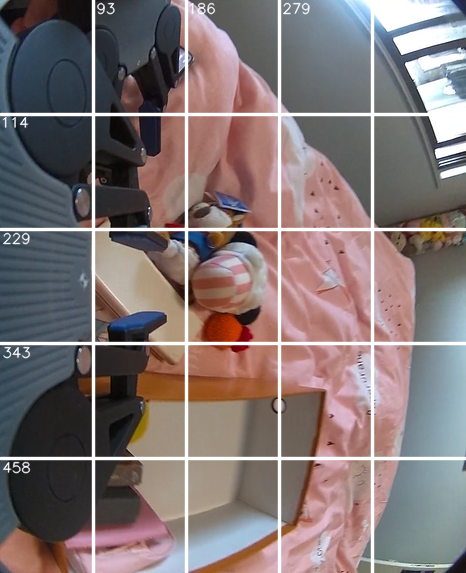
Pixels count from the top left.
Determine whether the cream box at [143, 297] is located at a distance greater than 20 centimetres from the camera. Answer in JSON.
{"result": true}

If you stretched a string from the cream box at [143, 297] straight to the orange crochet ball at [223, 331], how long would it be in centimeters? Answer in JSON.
{"result_cm": 10.6}

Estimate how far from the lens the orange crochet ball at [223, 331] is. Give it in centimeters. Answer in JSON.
{"result_cm": 31.3}

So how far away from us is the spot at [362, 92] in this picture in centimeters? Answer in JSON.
{"result_cm": 101.3}

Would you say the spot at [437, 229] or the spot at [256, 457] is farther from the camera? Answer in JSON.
{"result": "spot at [437, 229]"}

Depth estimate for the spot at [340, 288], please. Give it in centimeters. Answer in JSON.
{"result_cm": 54.2}

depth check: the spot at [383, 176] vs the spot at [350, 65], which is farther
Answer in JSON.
{"result": "spot at [383, 176]"}

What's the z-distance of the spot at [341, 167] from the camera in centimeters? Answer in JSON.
{"result_cm": 152.0}

